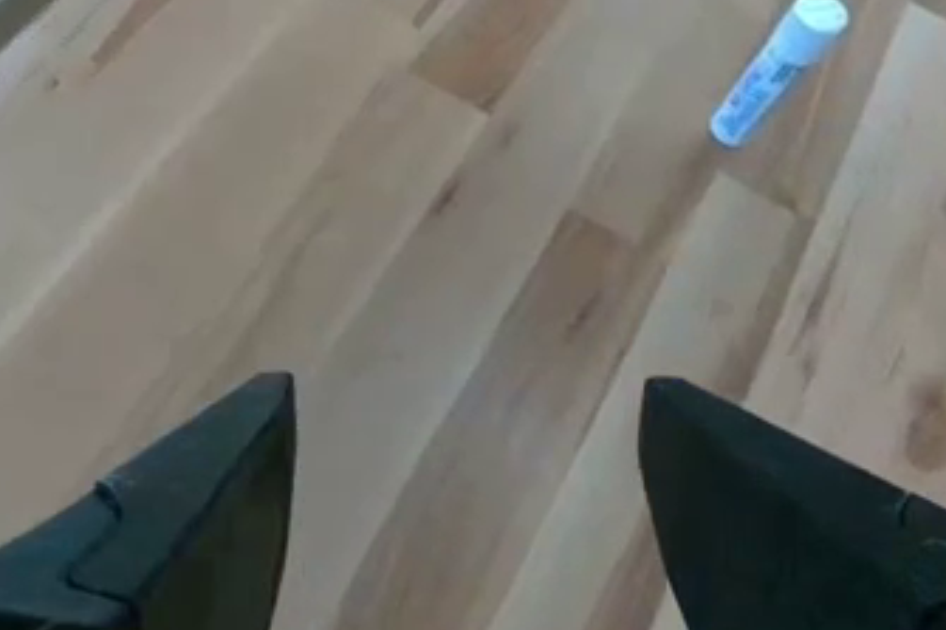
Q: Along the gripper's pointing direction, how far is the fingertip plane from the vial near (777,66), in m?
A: 0.238
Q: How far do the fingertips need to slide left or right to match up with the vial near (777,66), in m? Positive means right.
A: 0.125
